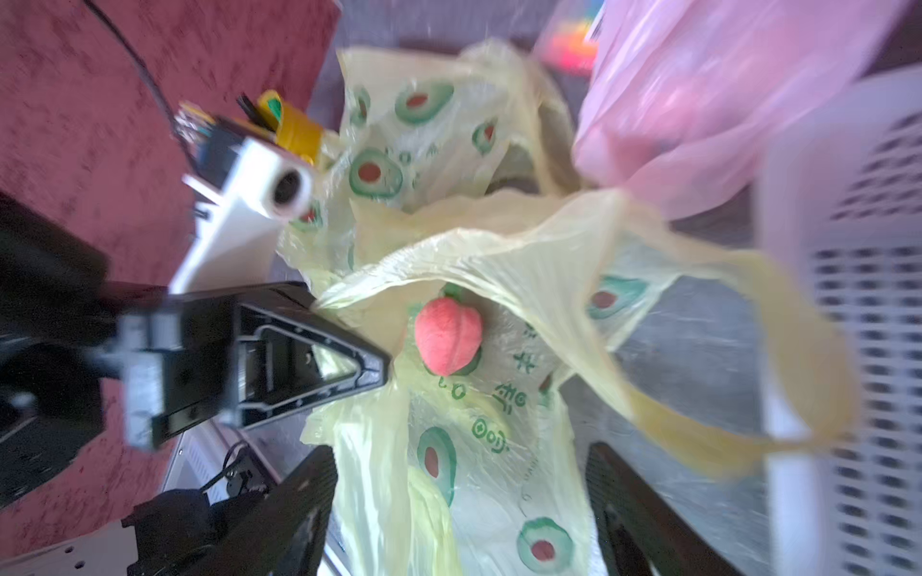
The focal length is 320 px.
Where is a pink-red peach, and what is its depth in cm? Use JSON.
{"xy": [447, 335], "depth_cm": 26.6}
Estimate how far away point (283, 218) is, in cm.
17.8
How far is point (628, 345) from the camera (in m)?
0.263
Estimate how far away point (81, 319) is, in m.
0.166
